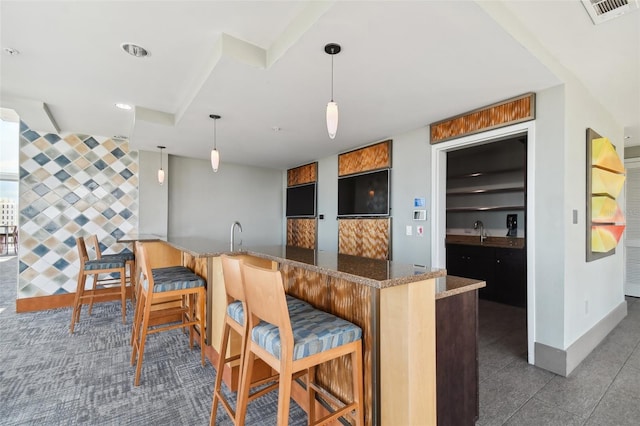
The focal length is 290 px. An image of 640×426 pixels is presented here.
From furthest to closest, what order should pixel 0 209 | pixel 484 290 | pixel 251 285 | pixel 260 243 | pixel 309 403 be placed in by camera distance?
pixel 0 209 > pixel 260 243 > pixel 484 290 > pixel 309 403 > pixel 251 285

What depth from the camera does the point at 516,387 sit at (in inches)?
86.7

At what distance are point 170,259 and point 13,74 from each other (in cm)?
233

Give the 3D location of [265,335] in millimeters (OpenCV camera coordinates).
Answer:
(-257, 577, 1388)

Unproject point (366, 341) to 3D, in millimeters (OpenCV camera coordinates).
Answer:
(240, 662, 1518)

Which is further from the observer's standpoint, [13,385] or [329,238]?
[329,238]

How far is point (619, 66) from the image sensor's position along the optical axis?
245cm

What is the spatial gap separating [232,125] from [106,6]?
1748 mm

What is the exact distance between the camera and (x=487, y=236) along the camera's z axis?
4855 mm

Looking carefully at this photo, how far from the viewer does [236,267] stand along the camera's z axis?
1.62 m

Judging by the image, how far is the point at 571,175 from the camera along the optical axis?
250 cm

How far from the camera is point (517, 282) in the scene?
4125mm

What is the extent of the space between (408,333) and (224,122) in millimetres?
2971

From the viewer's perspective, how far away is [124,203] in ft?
15.3

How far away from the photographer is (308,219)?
5.63m

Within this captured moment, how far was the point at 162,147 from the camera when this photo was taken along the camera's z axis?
4.55 meters

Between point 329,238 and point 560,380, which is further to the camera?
point 329,238

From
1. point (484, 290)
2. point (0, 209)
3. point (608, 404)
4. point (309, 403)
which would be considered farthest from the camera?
point (0, 209)

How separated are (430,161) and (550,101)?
119 centimetres

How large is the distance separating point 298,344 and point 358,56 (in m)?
1.79

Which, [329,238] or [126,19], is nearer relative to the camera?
[126,19]

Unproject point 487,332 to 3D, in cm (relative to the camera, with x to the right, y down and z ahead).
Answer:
(187, 133, 329)

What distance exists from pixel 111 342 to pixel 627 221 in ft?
24.0
